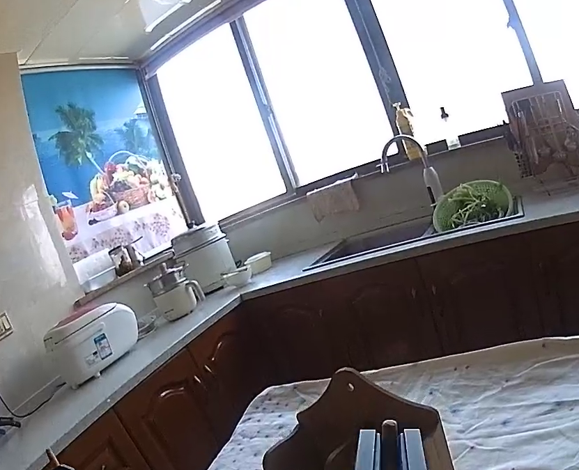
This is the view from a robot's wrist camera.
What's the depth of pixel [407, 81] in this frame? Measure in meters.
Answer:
approximately 1.889 meters
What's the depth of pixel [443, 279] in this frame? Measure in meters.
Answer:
approximately 1.281 meters
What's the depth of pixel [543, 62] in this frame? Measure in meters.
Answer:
approximately 1.570 meters
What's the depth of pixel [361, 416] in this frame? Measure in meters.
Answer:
approximately 0.333 meters
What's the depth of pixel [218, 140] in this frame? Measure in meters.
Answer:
approximately 2.450 meters
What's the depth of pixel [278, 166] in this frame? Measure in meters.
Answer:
approximately 2.291 meters
